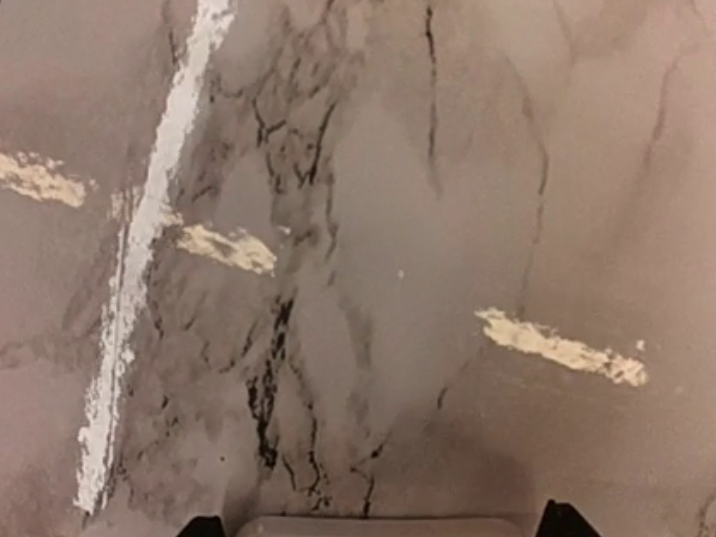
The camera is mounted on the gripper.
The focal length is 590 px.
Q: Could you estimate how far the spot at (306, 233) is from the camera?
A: About 9.7 cm from the camera.
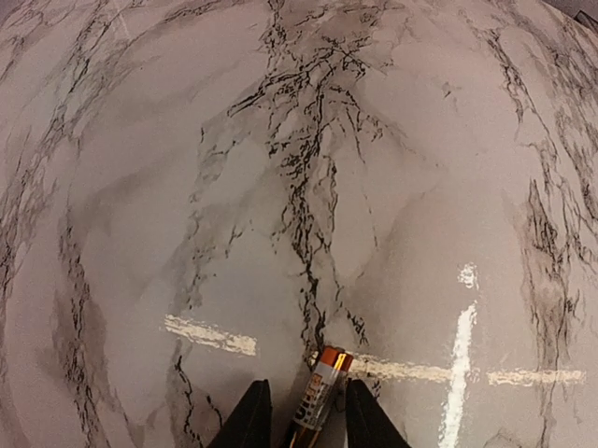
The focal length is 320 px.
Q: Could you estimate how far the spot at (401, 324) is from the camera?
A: About 10.7 cm from the camera.
